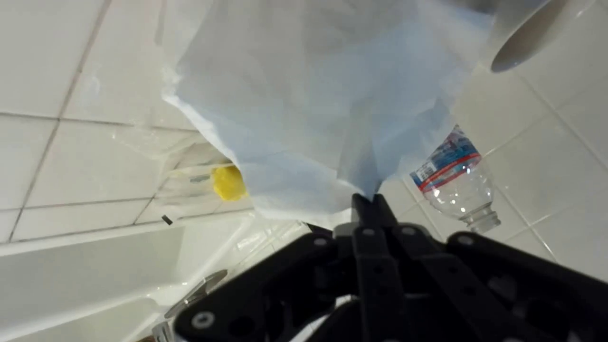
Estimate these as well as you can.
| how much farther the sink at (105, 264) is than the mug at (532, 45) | 21.3 centimetres. |
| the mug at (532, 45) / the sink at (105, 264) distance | 54.0 centimetres. |
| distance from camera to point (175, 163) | 35.3 centimetres. |
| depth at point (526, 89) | 47.5 centimetres. |
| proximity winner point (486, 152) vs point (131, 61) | Point (131, 61). |
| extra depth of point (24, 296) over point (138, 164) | 9.9 centimetres. |
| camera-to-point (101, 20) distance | 19.4 centimetres. |
